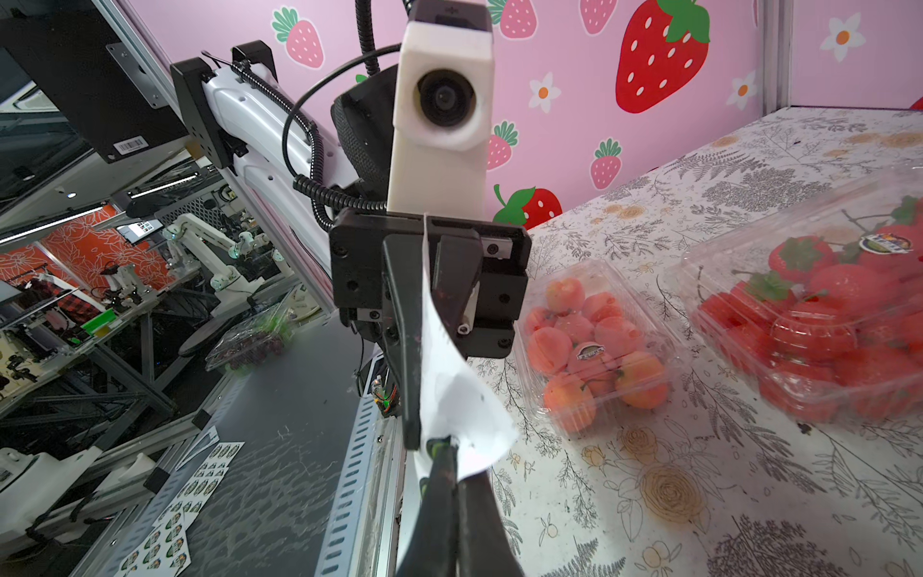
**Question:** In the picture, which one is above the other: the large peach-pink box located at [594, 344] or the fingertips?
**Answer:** the large peach-pink box located at [594, 344]

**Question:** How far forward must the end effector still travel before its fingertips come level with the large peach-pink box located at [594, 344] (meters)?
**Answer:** 0.19

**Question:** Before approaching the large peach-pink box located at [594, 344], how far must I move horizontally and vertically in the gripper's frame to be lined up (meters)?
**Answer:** right: 0.13 / down: 0.10

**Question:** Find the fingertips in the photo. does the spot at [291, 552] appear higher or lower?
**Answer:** lower

